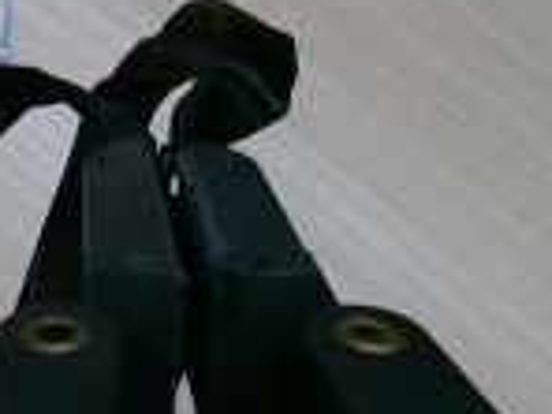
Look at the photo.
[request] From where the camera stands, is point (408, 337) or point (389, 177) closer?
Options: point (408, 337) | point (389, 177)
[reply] point (408, 337)
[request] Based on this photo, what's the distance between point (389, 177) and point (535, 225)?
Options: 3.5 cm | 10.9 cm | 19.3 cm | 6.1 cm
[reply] 6.1 cm
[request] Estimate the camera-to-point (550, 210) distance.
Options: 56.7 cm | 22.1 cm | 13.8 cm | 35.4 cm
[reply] 35.4 cm
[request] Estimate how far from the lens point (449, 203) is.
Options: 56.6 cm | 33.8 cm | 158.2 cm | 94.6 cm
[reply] 33.8 cm
